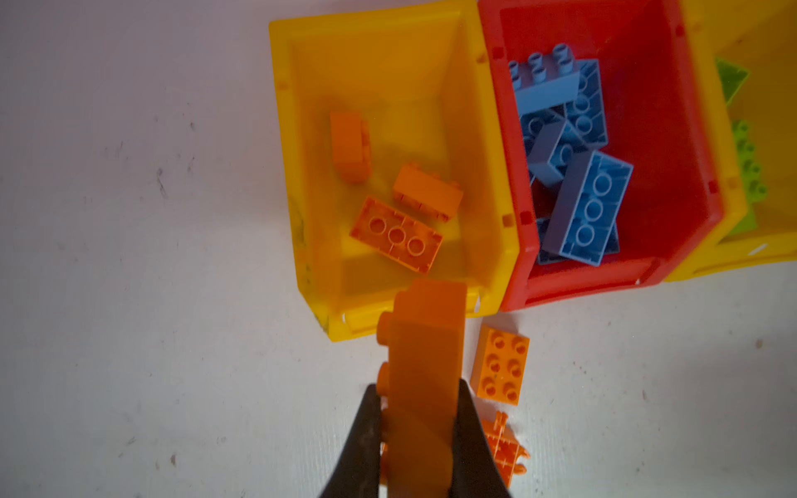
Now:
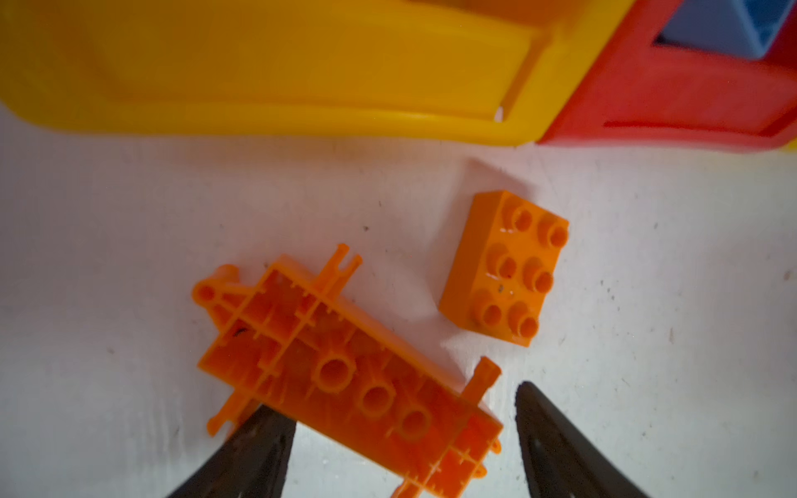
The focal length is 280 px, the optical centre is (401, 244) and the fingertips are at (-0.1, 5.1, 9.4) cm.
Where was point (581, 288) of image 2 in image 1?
[559, 368]
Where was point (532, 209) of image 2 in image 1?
[506, 335]
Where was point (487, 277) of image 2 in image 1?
[488, 371]
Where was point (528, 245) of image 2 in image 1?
[508, 353]
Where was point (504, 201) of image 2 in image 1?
[491, 334]
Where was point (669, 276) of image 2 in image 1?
[630, 354]
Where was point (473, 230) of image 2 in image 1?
[481, 345]
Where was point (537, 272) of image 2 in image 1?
[514, 366]
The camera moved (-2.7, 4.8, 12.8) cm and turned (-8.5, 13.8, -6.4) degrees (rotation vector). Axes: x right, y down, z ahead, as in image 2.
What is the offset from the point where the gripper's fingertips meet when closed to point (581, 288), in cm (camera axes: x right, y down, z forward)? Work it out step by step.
Match in image 1: (559, 368)
Lens distortion: small
Corrected for the turn = (559, 368) rotated by (8.5, -13.8, 6.4) degrees = (464, 323)
Disparity in x = 464 − 581 = -117 px
Pixels from centre = 464 − 401 = 63 px
Depth = (focal length × move right − pixels from centre × move ahead) / disparity = (280 × (-2.7) − 63 × 12.8) / (-117) = (-756 − 806.4) / (-117) = -1562.4 / (-117) = 13.4 cm
Right of the camera ≈ 8.7 cm
Down from the camera ≈ 1.9 cm
From the fingertips = (right, down, depth) − fingertips = (8.7, 1.9, 13.4) − (-0.1, 5.1, 9.4) = (8.8, -3.2, 4.0) cm
If I closed now, would that point be between the fingertips? no
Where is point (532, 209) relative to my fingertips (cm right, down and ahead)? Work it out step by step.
Match in image 1: (506, 335)
Lens distortion: small
Corrected for the turn = (506, 335) rotated by (8.5, -13.8, 6.4) degrees = (424, 294)
Disparity in x = 424 − 532 = -108 px
Pixels from centre = 424 − 401 = 23 px
Depth = (focal length × move right − pixels from centre × move ahead) / disparity = (280 × (-2.7) − 23 × 12.8) / (-108) = (-756 − 294.4) / (-108) = -1050.4 / (-108) = 9.7 cm
Right of the camera = (x − centre x) × depth / focal length = (532 − 401) × 9.7 / 280 = 4.5 cm
Down from the camera = (y − centre y) × depth / focal length = (209 − 244) × 9.7 / 280 = -1.2 cm
From the fingertips = (right, down, depth) − fingertips = (4.5, -1.2, 9.7) − (-0.1, 5.1, 9.4) = (4.6, -6.3, 0.3) cm
If I closed now, would that point be between the fingertips? no
